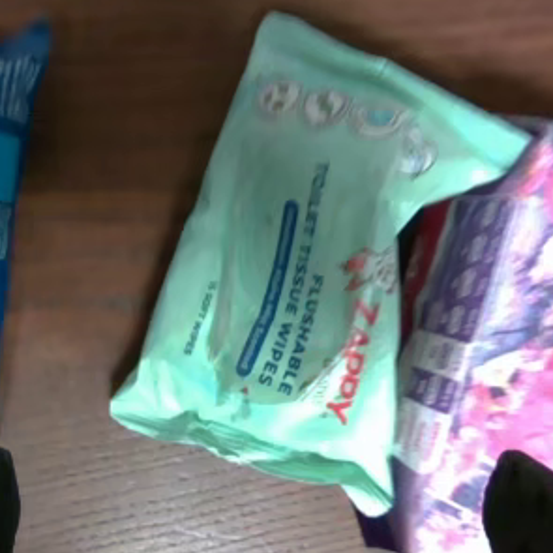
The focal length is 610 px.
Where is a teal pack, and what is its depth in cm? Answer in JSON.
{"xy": [263, 383], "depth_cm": 16.0}
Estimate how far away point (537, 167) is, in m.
0.153
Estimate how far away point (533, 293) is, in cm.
15.0
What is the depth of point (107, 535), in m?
0.185
